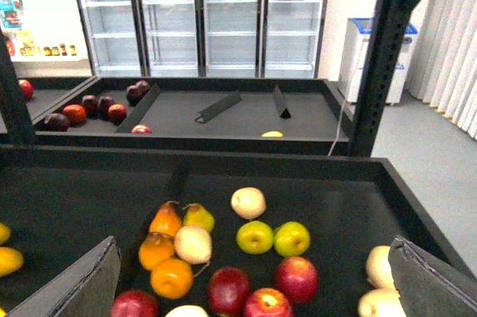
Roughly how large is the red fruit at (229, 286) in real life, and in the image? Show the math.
True size ~ 8.6 cm
Endpoints: (222, 316), (234, 268)
Size in pixels = sqrt((234 - 222)**2 + (316 - 268)**2) = 49 px
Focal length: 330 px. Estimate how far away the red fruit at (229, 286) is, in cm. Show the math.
Depth = focal length * true size / size in pixels = 330 * 8.6 / 49 = 57.9 cm
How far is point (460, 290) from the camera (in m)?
0.075
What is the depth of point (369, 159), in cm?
94.3
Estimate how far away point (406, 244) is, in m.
0.094
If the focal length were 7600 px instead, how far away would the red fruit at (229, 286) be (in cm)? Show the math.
Depth = focal length * true size / size in pixels = 7600 * 8.6 / 49 = 1333.9 cm
